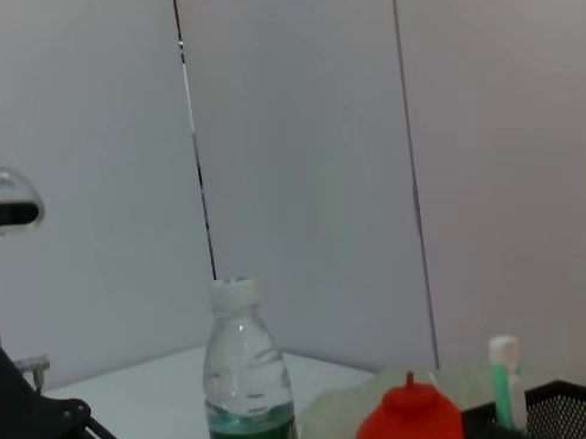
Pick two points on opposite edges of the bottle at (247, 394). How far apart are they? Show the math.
Real size ≈ 5.8 cm
Edge pixels: (205, 400), (290, 389)
Apparent size = sqrt((290 - 205)^2 + (400 - 389)^2) = 86 px
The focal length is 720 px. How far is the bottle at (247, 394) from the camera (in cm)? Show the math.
Distance = focal length * real size / apparent size = 720 * 5.8 / 86 = 48.6 cm
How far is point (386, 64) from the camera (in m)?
0.76
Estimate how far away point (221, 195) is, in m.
1.05
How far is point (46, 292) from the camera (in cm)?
96.2
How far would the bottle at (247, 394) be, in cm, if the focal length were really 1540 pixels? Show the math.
Distance = focal length * real size / apparent size = 1540 * 5.8 / 86 = 103.9 cm
